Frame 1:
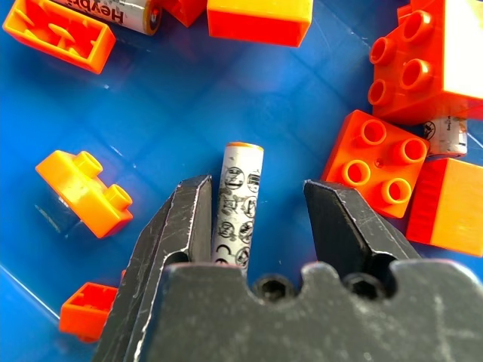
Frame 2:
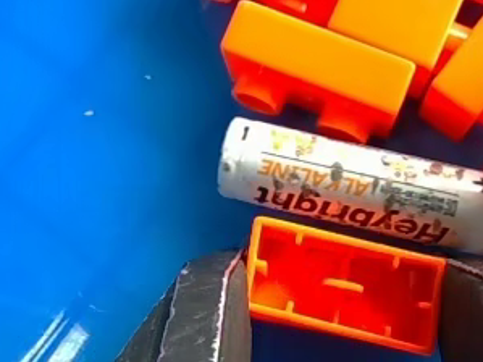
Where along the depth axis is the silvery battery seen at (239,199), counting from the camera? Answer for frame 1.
Approximately 94mm.
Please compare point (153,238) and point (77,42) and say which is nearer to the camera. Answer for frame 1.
Point (153,238).
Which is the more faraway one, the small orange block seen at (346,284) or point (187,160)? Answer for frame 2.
Point (187,160).
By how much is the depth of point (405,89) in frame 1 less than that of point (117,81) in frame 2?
32mm.
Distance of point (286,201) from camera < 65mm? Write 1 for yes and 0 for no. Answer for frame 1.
0
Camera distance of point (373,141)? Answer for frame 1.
Approximately 101mm.
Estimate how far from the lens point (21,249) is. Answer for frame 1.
Approximately 106mm.
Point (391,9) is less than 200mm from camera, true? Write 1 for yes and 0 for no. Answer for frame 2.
1
